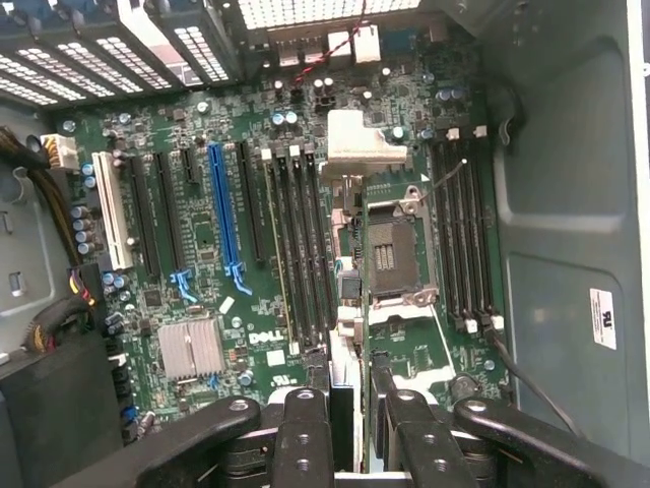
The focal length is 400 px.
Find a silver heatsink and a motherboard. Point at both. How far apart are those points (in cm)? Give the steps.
Silver heatsink: pixel (190, 345), depth: about 30.5 cm
Motherboard: pixel (245, 253), depth: about 30.6 cm
Offset in the image plane: about 8.2 cm
Depth offset = 30.6 - 30.5 = 0.1 cm
Straight-line distance = sqrt(offset in the image plane^2 + depth offset^2) = sqrt(8.2^2 + 0.1^2) = 8.2 cm
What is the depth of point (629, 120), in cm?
16.9
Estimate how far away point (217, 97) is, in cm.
29.7
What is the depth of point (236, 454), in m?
0.098
